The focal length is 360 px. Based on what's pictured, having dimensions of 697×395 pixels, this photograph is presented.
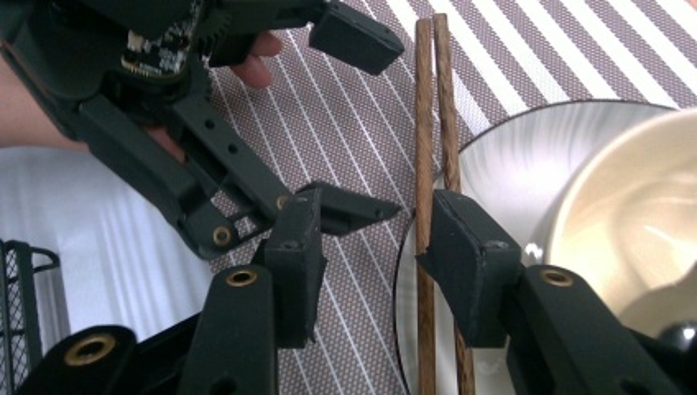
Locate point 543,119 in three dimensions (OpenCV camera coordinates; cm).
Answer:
(8.7, -3.5, 15.8)

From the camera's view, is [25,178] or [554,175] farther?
[25,178]

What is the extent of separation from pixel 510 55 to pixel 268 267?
195 millimetres

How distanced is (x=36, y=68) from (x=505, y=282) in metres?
0.120

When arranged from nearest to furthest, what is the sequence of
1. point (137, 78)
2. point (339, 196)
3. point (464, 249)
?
1. point (464, 249)
2. point (137, 78)
3. point (339, 196)

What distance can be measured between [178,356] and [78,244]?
0.168 m

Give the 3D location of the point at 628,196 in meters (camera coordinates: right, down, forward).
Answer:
(0.112, 0.000, 0.142)

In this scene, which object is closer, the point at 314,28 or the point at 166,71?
the point at 166,71

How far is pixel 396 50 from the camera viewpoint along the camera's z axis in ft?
0.548

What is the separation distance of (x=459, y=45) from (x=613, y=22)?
8.8 centimetres

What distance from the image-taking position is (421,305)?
0.127 meters

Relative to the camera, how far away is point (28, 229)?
19.3 cm

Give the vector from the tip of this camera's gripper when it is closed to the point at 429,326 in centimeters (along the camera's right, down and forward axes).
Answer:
(2.0, 4.0, 1.5)

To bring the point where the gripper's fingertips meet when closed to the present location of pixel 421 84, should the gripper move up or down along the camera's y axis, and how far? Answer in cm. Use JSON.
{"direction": "up", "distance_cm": 5.5}

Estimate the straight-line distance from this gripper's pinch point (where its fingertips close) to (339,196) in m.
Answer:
0.019

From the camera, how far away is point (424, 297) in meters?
0.123

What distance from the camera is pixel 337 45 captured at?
16.7 centimetres

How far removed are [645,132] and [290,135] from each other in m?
0.152

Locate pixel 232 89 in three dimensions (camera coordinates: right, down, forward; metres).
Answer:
(-0.068, -0.063, 0.211)

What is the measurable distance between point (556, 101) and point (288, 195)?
0.159 metres

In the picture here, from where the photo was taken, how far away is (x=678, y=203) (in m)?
0.138

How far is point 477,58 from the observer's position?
203mm

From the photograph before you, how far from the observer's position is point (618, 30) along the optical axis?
0.201 m

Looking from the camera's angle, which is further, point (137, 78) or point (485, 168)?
point (485, 168)

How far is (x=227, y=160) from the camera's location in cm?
11.1

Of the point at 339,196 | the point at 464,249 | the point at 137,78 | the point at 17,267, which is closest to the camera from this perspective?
the point at 464,249

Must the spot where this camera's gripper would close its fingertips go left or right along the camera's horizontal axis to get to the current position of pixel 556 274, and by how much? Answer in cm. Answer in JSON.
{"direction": "right", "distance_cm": 3.1}
